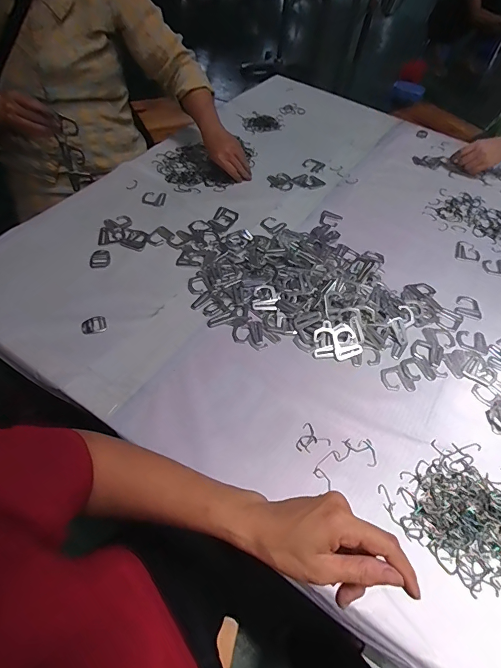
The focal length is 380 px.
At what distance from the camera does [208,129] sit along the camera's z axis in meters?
0.948

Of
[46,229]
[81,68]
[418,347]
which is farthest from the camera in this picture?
[81,68]

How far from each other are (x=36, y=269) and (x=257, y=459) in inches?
21.21

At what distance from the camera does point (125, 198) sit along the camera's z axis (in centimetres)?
87.9

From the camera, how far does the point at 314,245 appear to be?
0.794 meters

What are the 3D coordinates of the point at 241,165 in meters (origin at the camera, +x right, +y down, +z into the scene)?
(-0.021, -0.412, 0.939)

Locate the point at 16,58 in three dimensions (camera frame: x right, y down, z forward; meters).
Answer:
(-0.551, -0.649, 0.902)

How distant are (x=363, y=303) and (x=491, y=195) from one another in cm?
60.8

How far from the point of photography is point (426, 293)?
2.482 ft

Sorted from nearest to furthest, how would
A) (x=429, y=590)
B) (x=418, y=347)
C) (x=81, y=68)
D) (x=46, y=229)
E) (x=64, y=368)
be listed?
(x=429, y=590)
(x=64, y=368)
(x=418, y=347)
(x=46, y=229)
(x=81, y=68)

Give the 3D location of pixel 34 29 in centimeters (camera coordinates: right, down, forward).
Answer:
(-49.7, -70.0, 88.0)

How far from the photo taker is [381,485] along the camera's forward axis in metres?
0.532

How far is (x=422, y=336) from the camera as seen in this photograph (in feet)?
2.248

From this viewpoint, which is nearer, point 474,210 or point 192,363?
point 192,363

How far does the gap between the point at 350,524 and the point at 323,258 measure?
0.581 m

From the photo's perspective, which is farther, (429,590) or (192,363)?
(192,363)

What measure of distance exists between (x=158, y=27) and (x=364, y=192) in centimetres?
67.9

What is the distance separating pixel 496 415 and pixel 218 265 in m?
0.546

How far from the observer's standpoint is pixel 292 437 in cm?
56.0

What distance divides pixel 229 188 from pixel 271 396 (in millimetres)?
564

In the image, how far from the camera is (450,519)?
1.663 feet

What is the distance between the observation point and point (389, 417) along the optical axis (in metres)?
0.593

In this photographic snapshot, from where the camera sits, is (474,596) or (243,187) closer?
(474,596)
